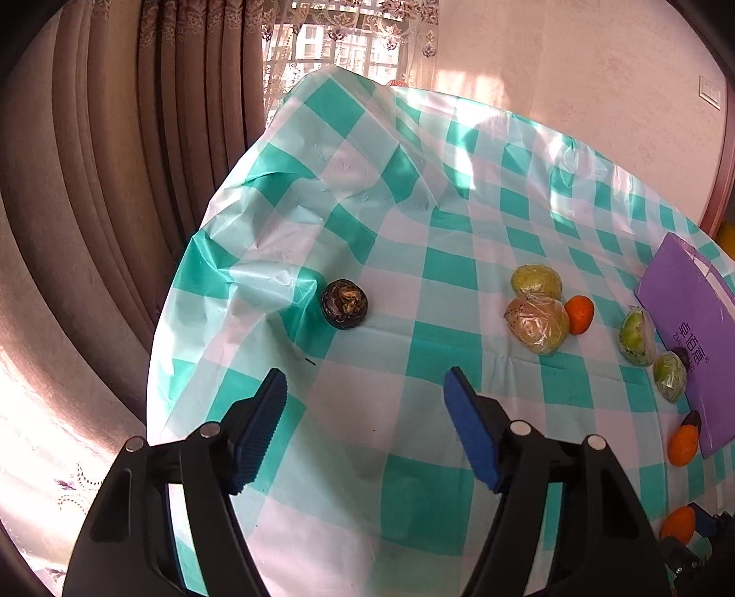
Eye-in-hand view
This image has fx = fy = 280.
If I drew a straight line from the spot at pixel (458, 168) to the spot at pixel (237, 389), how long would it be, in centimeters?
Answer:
Approx. 46 cm.
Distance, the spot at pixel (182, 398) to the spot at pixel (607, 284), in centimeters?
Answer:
Approx. 51 cm.
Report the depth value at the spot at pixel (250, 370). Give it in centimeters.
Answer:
Approx. 15 cm.
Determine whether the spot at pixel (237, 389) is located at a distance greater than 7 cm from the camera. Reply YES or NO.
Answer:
YES.
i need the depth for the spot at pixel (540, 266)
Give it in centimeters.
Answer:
Approx. 25 cm.
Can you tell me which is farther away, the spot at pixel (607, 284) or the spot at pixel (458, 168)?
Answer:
The spot at pixel (458, 168).
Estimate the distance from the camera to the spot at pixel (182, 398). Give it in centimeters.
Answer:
Approx. 15 cm.
